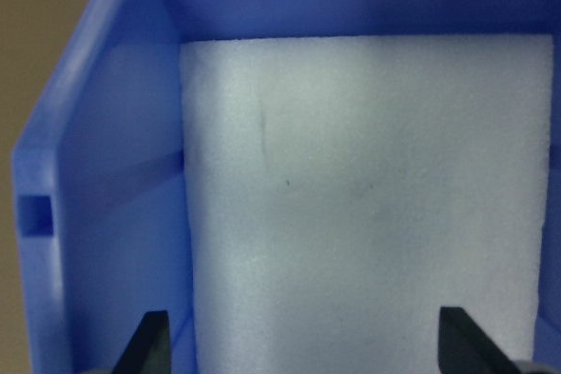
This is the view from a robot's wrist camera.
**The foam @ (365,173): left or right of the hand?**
right

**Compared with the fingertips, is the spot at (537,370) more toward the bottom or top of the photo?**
bottom

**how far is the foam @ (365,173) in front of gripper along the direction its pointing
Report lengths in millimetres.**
60

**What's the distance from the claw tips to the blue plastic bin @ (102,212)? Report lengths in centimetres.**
7.9

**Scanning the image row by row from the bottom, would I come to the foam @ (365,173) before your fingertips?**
no

